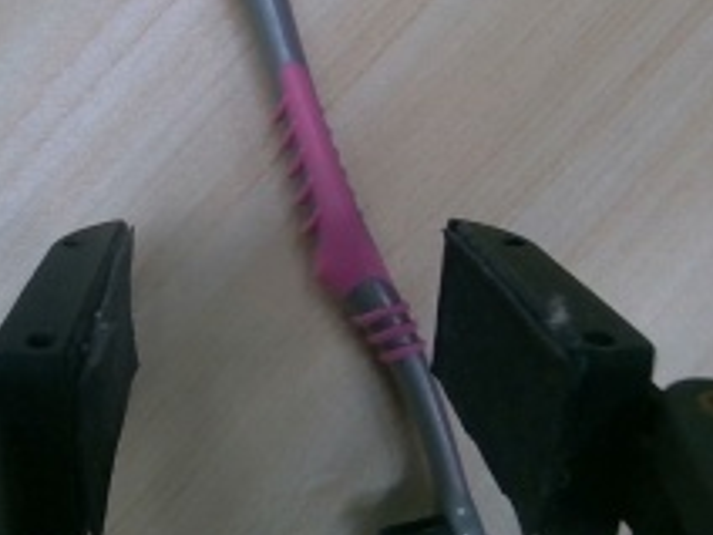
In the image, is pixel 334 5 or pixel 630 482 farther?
pixel 334 5

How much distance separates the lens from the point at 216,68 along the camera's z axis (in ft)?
0.400

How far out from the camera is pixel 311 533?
12.6 cm

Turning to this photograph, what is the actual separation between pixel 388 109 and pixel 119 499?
3.19 inches

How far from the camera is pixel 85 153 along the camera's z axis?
11.5cm

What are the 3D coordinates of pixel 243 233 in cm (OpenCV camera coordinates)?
(-1.9, -0.6, 12.3)

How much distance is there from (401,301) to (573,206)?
0.130ft

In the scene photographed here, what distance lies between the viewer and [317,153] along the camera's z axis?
0.120 metres

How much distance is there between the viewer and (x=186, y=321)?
120 millimetres

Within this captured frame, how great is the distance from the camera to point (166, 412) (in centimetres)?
11.9

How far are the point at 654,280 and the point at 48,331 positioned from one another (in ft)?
0.380

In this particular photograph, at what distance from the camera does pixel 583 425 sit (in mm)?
76

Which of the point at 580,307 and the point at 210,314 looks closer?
the point at 580,307

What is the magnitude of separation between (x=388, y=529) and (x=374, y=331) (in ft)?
0.109

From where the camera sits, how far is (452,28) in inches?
5.34

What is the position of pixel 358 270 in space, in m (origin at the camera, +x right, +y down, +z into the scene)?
(0.000, 0.000, 0.122)

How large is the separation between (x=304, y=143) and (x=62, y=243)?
48 mm

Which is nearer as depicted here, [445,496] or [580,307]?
[580,307]

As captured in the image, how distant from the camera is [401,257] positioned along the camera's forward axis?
0.433 ft

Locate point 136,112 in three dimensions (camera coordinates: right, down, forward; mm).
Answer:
(-37, -26, 117)
